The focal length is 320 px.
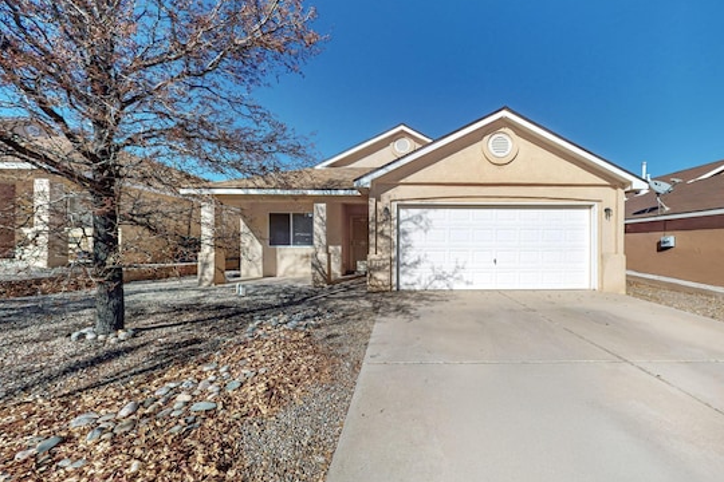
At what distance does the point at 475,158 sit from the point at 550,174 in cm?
208

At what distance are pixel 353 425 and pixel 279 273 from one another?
9537 millimetres

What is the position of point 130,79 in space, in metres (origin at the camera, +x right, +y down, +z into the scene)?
(-2.68, -1.88, 3.81)

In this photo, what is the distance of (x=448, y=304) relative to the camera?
7.08m

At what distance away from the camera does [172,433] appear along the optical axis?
2598 millimetres

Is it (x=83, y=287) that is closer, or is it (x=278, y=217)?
(x=83, y=287)

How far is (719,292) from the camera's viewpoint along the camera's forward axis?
9038mm

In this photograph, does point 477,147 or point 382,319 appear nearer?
point 382,319

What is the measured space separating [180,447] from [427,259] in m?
7.20

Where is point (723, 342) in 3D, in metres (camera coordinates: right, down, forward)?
(5.40, 1.51, 4.59)

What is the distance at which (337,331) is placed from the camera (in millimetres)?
5301

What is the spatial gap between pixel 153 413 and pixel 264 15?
5.14 meters

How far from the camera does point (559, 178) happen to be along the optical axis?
8544 millimetres

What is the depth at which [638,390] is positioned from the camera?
3.19 m

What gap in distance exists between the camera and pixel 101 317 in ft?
16.3

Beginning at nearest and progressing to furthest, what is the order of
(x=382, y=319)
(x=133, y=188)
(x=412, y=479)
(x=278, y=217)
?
(x=412, y=479) → (x=133, y=188) → (x=382, y=319) → (x=278, y=217)

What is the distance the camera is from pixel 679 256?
35.3ft

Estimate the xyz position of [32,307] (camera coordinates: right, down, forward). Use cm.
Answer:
(-683, 139, 681)

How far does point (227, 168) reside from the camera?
516 cm

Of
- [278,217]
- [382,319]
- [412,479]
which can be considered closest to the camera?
[412,479]

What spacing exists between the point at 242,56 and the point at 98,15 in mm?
1628

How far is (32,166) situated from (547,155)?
10.4m

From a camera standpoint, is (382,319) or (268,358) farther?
(382,319)
